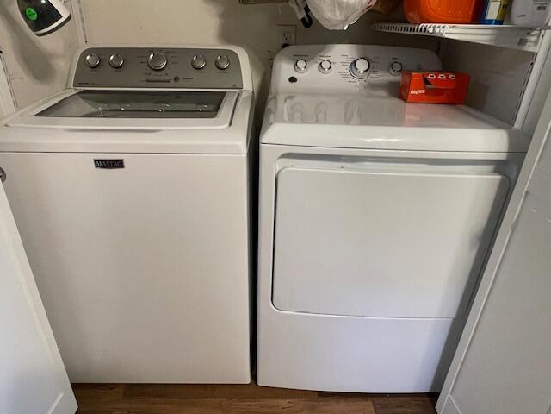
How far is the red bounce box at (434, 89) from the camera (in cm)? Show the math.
Endpoints: (399, 86), (468, 88)
Real size ≈ 21.5 cm
Apparent size = √((468 - 399)² + (88 - 86)²) = 69 px
Focal length ≈ 390 px
Distance = focal length × real size / apparent size = 390 × 21.5 / 69 = 121.5 cm
